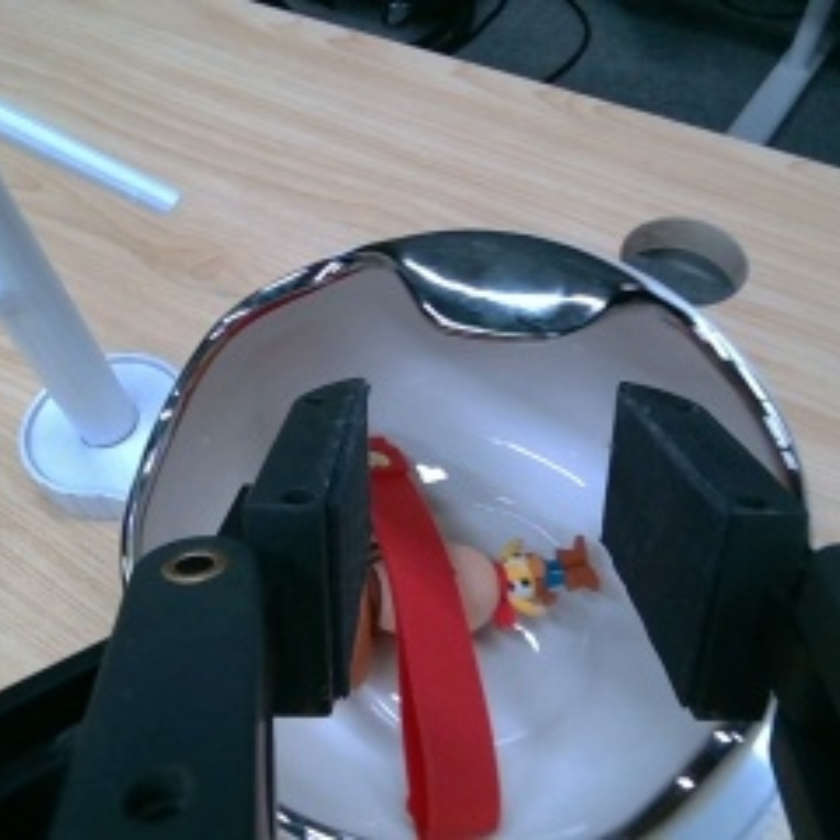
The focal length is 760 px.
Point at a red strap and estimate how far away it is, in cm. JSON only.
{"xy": [439, 666], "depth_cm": 16.6}
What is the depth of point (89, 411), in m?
0.237
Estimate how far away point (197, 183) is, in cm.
34.3
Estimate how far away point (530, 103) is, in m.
0.365
